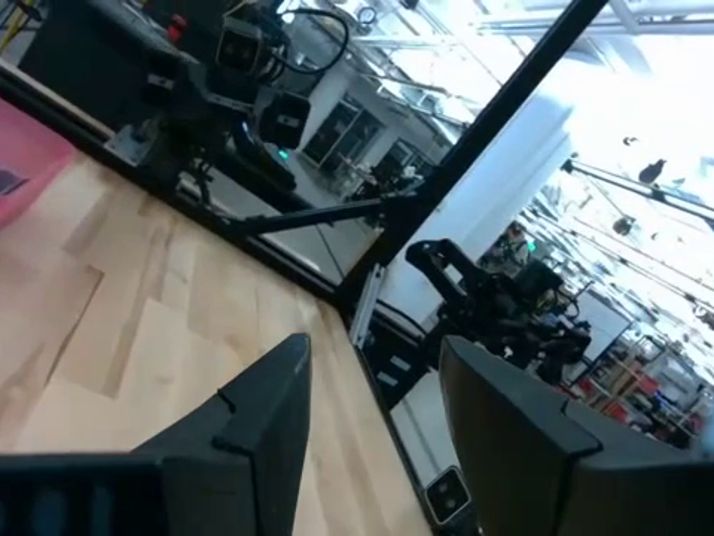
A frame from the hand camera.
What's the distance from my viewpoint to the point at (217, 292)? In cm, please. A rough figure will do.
It's 57 centimetres away.
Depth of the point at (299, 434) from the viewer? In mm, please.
It's roughly 88 millimetres from the lens.
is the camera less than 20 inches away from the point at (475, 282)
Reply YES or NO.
NO
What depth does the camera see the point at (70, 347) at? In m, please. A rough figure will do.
Roughly 0.35 metres from the viewpoint.
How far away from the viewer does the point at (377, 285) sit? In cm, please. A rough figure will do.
82 centimetres.
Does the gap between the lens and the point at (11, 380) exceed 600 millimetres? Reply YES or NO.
NO
